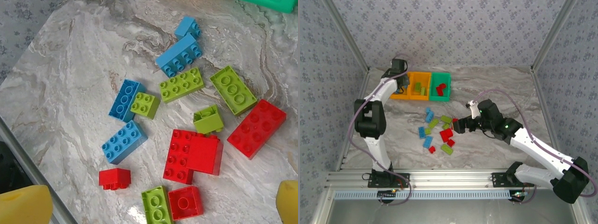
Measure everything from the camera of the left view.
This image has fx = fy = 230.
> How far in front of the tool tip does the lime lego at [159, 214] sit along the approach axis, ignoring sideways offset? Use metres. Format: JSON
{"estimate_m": 0.129}
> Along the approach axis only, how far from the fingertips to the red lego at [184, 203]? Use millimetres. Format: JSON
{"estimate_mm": 122}
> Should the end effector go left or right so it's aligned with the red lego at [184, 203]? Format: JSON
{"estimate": "right"}
